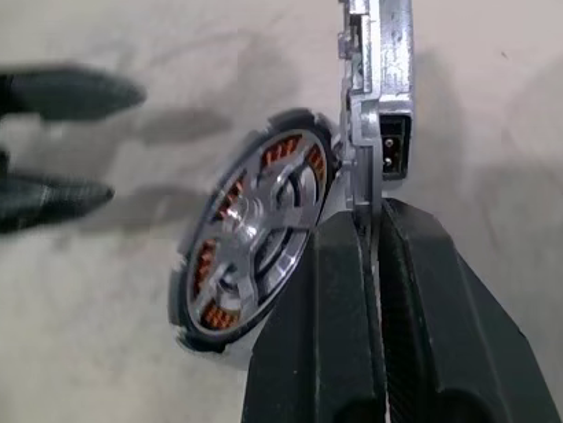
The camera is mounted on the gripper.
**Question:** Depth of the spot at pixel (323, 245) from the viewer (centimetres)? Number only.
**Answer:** 7.9

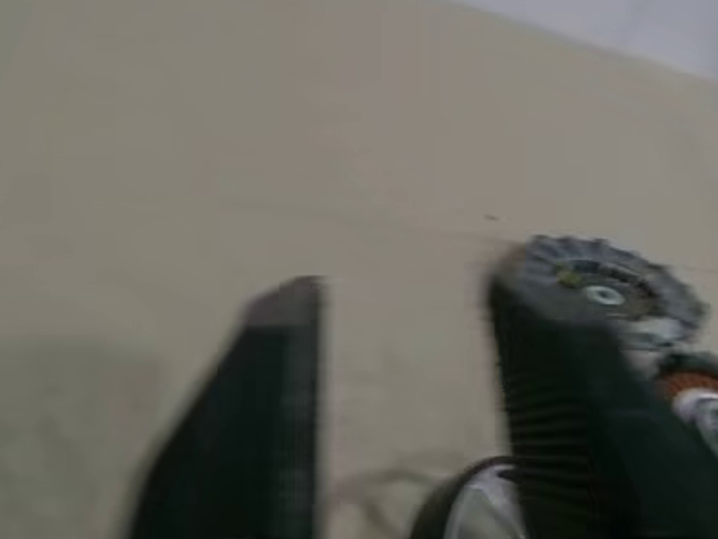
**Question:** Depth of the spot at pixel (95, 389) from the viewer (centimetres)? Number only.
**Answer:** 23.4

